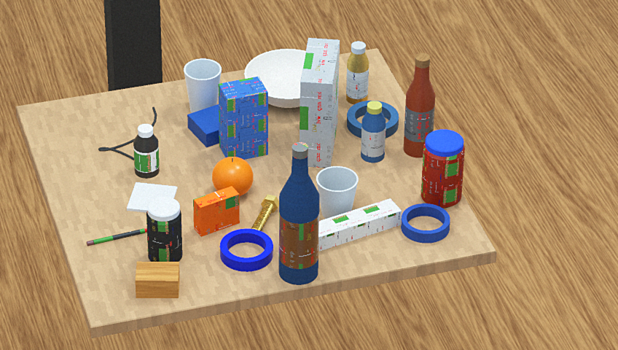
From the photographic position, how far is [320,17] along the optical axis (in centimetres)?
662.6

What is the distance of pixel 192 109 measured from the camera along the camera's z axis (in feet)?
15.305

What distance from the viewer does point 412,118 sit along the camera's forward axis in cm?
450.6

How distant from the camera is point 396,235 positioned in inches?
171.53

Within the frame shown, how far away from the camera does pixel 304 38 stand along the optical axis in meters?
6.534

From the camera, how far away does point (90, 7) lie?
6.651 m

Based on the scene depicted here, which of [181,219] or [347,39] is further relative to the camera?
[347,39]

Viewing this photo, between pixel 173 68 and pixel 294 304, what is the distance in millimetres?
1100

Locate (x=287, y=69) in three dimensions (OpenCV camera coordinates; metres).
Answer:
(-0.046, -0.228, 4.775)

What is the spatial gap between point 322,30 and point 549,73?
2.259 feet

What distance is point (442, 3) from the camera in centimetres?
669.5

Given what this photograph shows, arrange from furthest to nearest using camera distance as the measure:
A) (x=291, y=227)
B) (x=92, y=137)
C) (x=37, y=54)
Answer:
(x=37, y=54)
(x=92, y=137)
(x=291, y=227)

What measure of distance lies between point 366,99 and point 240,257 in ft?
2.018

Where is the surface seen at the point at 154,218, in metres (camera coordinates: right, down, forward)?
(-0.293, 0.082, 4.200)

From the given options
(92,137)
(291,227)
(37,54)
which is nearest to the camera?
(291,227)

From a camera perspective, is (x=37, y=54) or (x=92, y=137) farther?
(x=37, y=54)

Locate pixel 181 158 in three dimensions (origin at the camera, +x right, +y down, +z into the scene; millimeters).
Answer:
(-263, -34, 4548)

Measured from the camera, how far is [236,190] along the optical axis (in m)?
4.407

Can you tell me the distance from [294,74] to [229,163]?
0.432 m

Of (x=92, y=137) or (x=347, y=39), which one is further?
(x=347, y=39)

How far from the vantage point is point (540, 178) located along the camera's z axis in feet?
19.700

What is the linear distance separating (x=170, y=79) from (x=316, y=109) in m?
1.963

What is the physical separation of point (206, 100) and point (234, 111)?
7.22 inches
